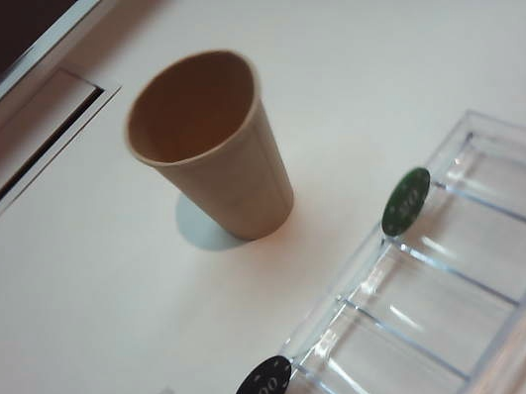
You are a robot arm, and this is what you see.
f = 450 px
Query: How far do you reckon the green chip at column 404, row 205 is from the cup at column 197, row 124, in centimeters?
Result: 12.2 centimeters
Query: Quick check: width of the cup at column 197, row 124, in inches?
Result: 2.5 inches
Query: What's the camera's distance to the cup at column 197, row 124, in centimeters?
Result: 25.6 centimeters
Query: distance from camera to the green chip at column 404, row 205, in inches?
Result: 9.0 inches
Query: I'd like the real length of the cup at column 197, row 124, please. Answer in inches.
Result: 3.9 inches
